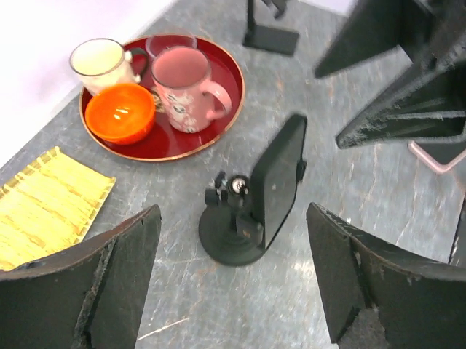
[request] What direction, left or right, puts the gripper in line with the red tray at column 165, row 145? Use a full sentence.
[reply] To grasp the red tray, the jaws have to slide left.
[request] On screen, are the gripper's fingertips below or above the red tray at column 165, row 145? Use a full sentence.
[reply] In the image, the gripper's fingertips are below the red tray at column 165, row 145.
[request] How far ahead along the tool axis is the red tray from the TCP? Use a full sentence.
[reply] The forward offset of the red tray from the gripper's fingertips along the gripper's axis is 276 millimetres.
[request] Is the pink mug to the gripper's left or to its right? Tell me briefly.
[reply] The pink mug lies to the gripper's left.
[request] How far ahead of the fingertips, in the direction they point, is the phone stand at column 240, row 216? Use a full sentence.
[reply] The axial distance from the jaws to the phone stand at column 240, row 216 is 53 millimetres.
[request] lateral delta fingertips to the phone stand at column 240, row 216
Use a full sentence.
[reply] With respect to the gripper tips, the lateral displacement of the phone stand at column 240, row 216 is 5 millimetres right.
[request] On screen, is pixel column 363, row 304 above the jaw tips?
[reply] No.
